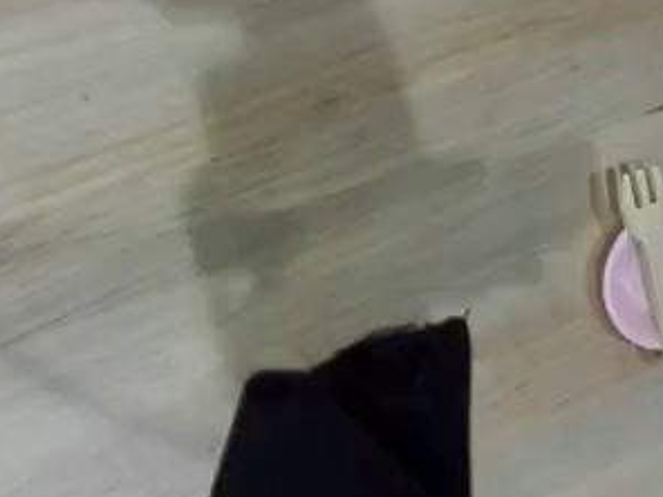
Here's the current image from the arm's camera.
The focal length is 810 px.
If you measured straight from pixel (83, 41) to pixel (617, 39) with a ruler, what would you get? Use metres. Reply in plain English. Between pixel (83, 41) and pixel (617, 39), the distance is 0.244m.
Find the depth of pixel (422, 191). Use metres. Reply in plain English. The distance between the lens and pixel (422, 191) is 0.393m.
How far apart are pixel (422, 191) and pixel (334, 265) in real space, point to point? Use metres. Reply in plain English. A string stretched from pixel (422, 191) to pixel (334, 265) would measure 0.055m.
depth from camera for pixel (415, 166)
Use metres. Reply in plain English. The distance between the lens and pixel (415, 166) is 0.390m.
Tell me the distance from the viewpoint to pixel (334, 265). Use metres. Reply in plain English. Pixel (334, 265) has a depth from the camera of 0.393m.
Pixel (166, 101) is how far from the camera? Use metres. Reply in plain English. The distance between the lens and pixel (166, 101) is 0.370m.
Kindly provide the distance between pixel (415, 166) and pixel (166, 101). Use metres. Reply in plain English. Taking depth into account, pixel (415, 166) and pixel (166, 101) are 0.113m apart.
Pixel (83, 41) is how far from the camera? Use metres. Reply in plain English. From the lens, pixel (83, 41) is about 0.362m away.
